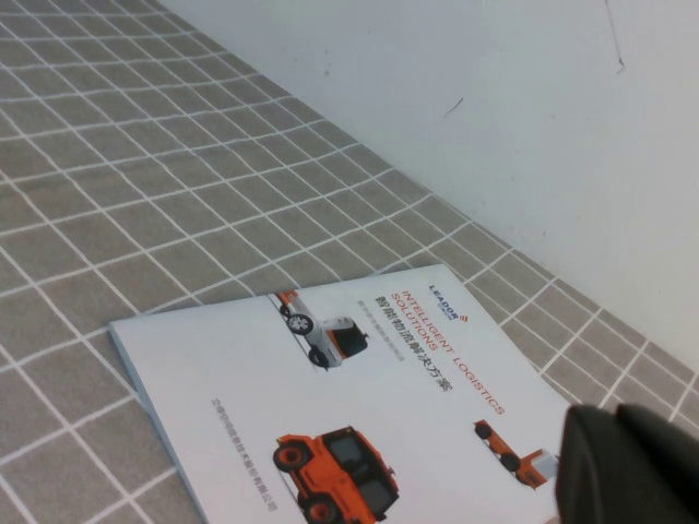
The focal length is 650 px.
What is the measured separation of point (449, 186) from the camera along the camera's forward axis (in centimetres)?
62.3

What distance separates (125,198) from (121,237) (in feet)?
0.14

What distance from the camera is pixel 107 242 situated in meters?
0.42

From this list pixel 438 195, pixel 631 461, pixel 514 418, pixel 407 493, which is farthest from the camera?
pixel 438 195

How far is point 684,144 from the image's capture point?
49.8 cm

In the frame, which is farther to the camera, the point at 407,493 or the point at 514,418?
the point at 514,418

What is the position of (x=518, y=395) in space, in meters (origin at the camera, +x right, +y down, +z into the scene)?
(0.122, 0.087, 0.453)

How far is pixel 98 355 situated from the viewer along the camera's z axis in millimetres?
353

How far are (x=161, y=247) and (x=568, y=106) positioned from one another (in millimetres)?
340

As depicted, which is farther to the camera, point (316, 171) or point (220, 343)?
point (316, 171)

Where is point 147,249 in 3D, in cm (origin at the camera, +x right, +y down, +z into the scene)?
(-12.5, -1.3, 42.7)

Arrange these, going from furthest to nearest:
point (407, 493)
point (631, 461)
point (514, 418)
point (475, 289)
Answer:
point (475, 289) > point (514, 418) > point (407, 493) > point (631, 461)

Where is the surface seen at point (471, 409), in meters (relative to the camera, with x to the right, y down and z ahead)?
(0.085, 0.091, 0.426)

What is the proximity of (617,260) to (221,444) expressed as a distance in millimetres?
384

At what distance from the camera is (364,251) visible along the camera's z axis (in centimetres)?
51.8

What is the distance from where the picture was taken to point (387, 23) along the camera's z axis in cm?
59.7

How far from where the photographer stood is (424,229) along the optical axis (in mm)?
575

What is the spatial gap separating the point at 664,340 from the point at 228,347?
38.7cm

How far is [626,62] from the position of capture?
1.636 ft

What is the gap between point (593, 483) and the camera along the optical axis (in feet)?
0.30

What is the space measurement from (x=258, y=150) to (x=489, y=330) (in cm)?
24.9

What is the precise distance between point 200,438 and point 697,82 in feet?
1.37

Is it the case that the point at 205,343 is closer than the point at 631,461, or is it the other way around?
the point at 631,461
